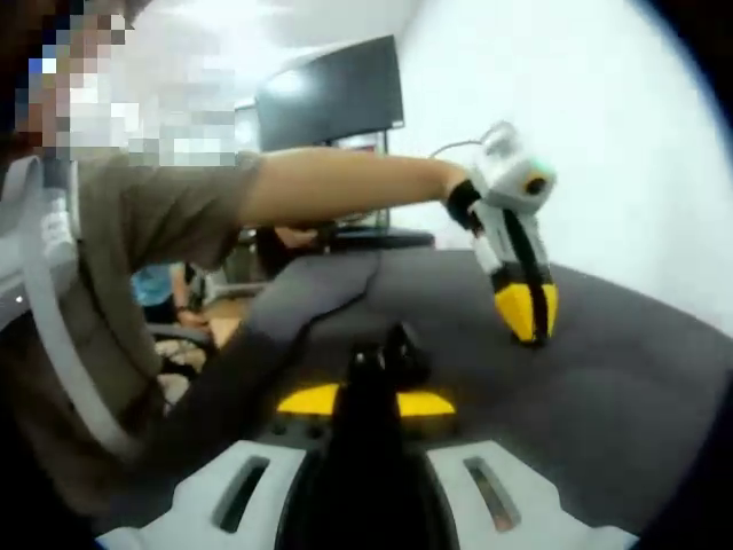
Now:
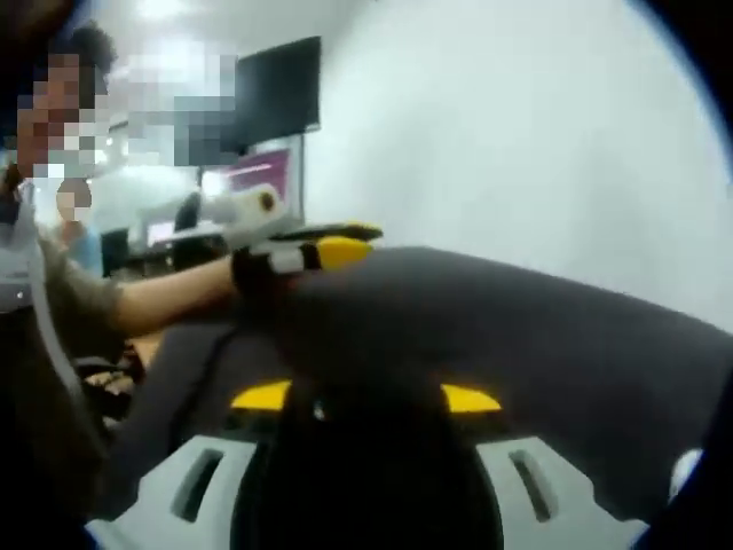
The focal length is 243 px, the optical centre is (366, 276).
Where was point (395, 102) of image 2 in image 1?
[474, 100]
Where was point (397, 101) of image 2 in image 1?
[476, 99]
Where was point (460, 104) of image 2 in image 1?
[538, 103]
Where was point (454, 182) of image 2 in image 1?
hidden
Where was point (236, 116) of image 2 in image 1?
[315, 111]
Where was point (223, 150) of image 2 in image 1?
[308, 144]
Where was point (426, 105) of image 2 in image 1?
[505, 104]
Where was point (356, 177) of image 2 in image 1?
hidden
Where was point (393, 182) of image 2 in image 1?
hidden
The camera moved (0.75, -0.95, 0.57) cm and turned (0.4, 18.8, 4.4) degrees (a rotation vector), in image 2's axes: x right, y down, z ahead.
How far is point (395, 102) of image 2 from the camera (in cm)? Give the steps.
In image 1: (474, 100)
Lens distortion: too large to triangulate
Estimated depth ≈ 79.7 cm
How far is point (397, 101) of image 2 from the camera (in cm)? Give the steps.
In image 1: (476, 99)
Lens distortion: too large to triangulate
Estimated depth ≈ 78.4 cm
